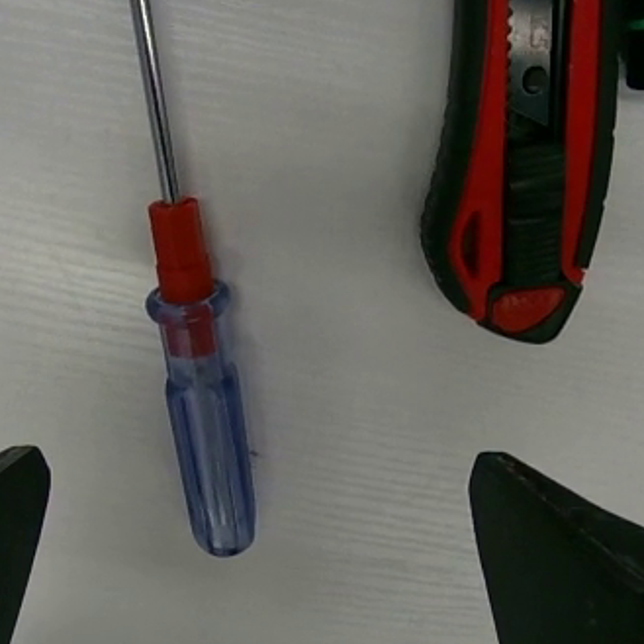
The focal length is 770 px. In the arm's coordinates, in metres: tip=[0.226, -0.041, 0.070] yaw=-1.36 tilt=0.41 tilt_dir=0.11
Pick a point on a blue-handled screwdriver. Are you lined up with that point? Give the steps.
Blue-handled screwdriver: pixel (198, 398)
Going straight down, the gripper lands at: (254, 342)
Gap right in the picture ≈ -0.014 m
Gap up in the picture ≈ -0.010 m
Picture right, in the arm's axes = (cos(yaw), sin(yaw)) = (cos(-1.36), sin(-1.36)) = (0.209, -0.978)
Picture up, in the arm's axes = (-sin(yaw), cos(yaw)) = (0.978, 0.209)
Move = gap right · picture right + gap up · picture up = -0.014 · (0.209, -0.978) + (-0.010) · (0.978, 0.209) = (-0.013, 0.012) m
Target = tip + move = (0.226, -0.041) + (-0.013, 0.012) = (0.213, -0.029) m
Length of the move = √((-0.013)² + 0.012²) = 0.018 m
Lined up (within 0.02 m)? 0.018 < 0.02, so yes
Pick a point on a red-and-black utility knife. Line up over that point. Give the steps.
Red-and-black utility knife: pixel (523, 114)
Going straight down, the gripper lands at: (254, 342)
Gap right in the picture ≈ 0.059 m
Gap up in the picture ≈ 0.059 m
Picture right, in the arm's axes = (cos(yaw), sin(yaw)) = (cos(-1.36), sin(-1.36)) = (0.209, -0.978)
Picture up, in the arm's axes = (-sin(yaw), cos(yaw)) = (0.978, 0.209)
Move = gap right · picture right + gap up · picture up = 0.059 · (0.209, -0.978) + 0.059 · (0.978, 0.209) = (0.070, -0.045) m
Target = tip + move = (0.226, -0.041) + (0.070, -0.045) = (0.296, -0.086) m
Length of the move = √(0.070² + (-0.045)²) = 0.083 m
Lined up before moving (within 0.02 m)? 0.083 ≥ 0.02, so no
